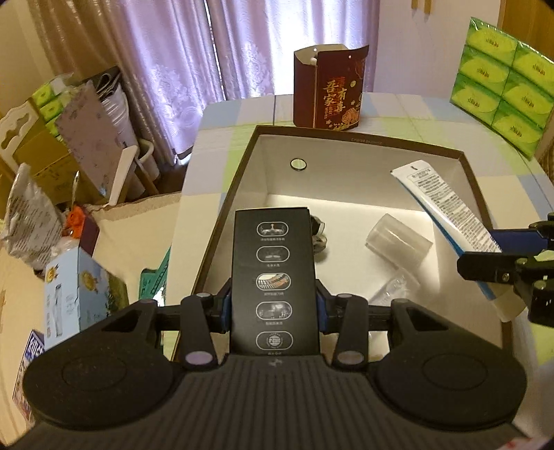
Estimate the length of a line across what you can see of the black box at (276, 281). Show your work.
True size ≈ 3.9 cm
Endpoints: (232, 281), (314, 281)
Size in pixels = 314 - 232 = 82 px
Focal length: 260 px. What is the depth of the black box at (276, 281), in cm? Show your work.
Depth = focal length · true size / size in pixels = 260 · 3.9 / 82 = 12.4 cm
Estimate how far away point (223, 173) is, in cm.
39.9
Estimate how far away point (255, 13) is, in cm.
94.3
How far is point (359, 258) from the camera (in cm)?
29.8
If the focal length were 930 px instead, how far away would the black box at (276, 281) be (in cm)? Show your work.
Depth = focal length · true size / size in pixels = 930 · 3.9 / 82 = 44.2 cm
